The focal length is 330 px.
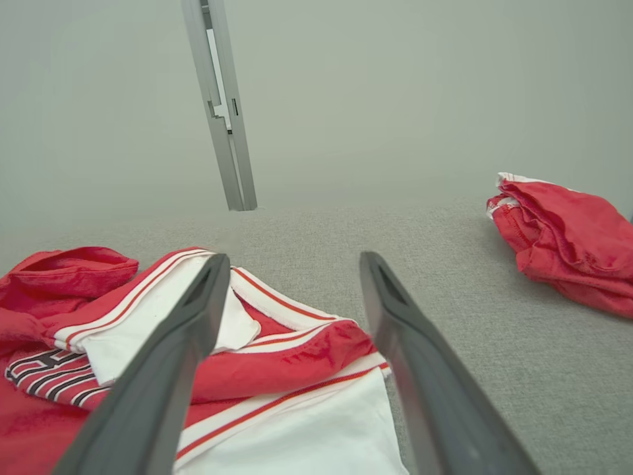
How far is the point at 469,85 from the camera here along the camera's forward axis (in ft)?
2.283

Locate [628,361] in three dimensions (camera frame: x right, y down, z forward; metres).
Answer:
(0.216, 0.086, 0.239)

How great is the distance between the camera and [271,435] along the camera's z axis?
19.3 cm

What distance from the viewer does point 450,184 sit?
2.628ft

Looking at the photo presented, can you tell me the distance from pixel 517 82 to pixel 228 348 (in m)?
0.769

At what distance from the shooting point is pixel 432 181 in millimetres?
797

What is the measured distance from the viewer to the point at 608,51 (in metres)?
0.667

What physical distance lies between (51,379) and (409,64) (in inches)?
29.46

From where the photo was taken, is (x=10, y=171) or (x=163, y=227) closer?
(x=163, y=227)

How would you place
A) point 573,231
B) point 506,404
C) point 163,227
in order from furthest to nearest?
point 163,227, point 573,231, point 506,404

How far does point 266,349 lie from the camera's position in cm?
23.7

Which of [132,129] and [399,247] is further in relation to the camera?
[132,129]

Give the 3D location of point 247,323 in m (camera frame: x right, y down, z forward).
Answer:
(-0.056, 0.070, 0.261)

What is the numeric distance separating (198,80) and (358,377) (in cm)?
69.5

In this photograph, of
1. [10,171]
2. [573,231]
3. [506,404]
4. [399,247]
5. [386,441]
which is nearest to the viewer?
[386,441]

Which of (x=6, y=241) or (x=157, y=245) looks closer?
(x=157, y=245)

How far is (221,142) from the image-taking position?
0.748 meters

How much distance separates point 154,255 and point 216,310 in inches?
13.47

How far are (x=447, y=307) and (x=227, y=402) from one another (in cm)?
19.3

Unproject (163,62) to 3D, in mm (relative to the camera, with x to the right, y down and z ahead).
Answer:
(-329, -378, 662)

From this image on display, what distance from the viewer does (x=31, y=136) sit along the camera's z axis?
0.727 m

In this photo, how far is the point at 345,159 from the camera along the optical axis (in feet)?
2.521

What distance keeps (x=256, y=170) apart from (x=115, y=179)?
0.373m
